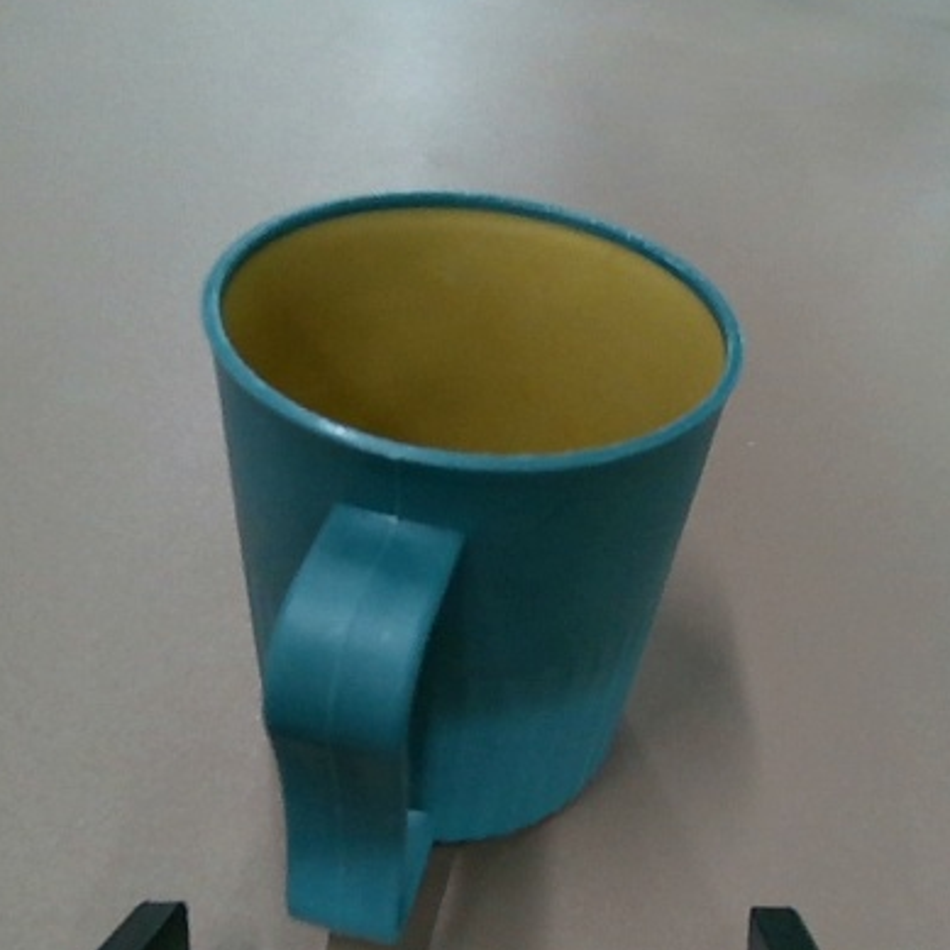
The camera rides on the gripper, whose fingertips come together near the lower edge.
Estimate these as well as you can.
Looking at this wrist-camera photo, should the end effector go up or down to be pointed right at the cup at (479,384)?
Up, in the image.
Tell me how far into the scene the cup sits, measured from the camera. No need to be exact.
Its depth is about 7 inches.
